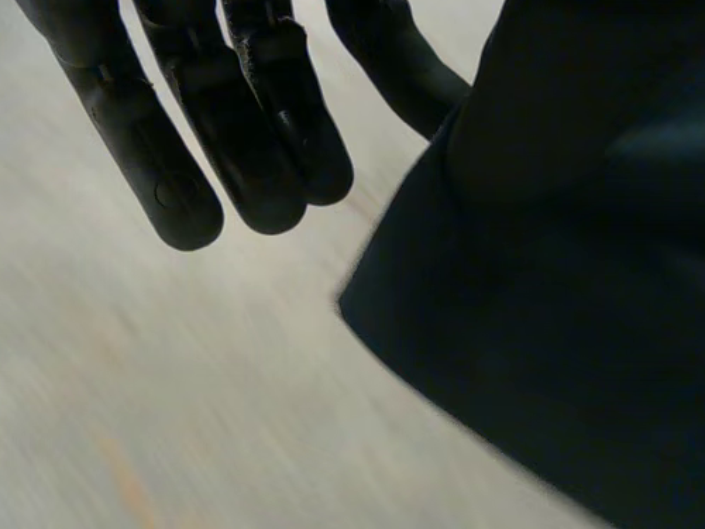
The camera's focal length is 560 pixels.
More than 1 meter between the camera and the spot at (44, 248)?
No
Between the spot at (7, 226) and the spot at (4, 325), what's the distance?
0.127 meters
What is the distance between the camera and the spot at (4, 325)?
0.598 meters
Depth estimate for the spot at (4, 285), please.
0.617 meters
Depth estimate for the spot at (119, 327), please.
0.583 meters
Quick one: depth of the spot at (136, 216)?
0.633 meters
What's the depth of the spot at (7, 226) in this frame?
0.648 meters
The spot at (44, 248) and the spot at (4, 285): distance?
0.058 meters
